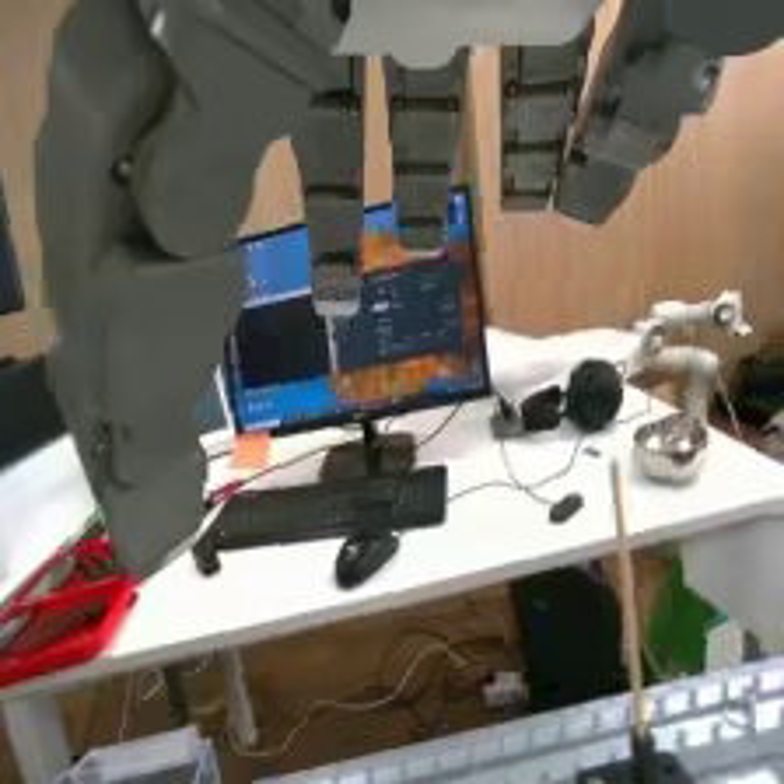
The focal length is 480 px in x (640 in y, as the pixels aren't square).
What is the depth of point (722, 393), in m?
2.605
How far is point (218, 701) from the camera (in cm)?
157.2
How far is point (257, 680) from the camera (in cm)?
167.7
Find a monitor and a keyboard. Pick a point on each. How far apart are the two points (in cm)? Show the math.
Monitor: pixel (414, 341), depth ≈ 98.6 cm
Keyboard: pixel (418, 498), depth ≈ 83.2 cm
Gap across the image ≈ 21.7 cm
Depth gap = 98.6 - 83.2 = 15.4 cm
Total distance = sqrt(gap across the image^2 + depth gap^2) = sqrt(21.7^2 + 15.4^2) = 26.6 cm
